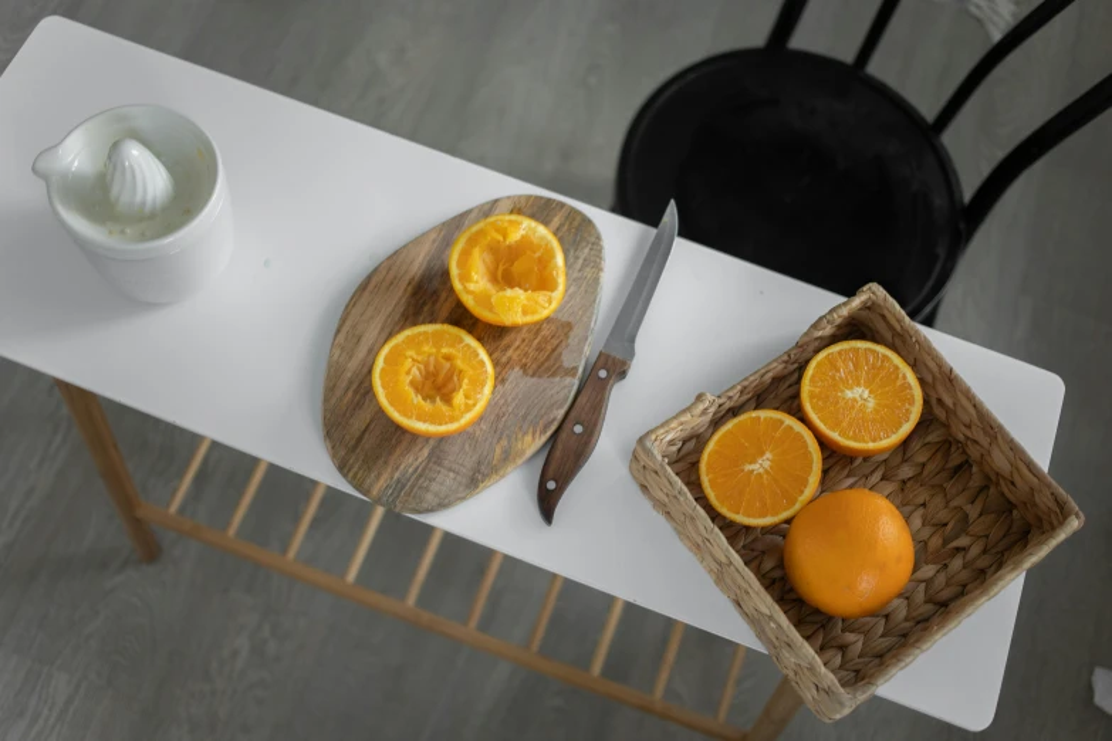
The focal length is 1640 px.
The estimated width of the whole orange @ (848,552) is 7.7 cm.
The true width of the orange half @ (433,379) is 7.7 cm.
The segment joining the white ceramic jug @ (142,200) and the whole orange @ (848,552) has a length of 46.6 cm.
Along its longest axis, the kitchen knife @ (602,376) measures 22.0 cm.
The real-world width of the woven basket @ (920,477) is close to 24.6 cm.
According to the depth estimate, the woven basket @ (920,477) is 103.5 cm from the camera.
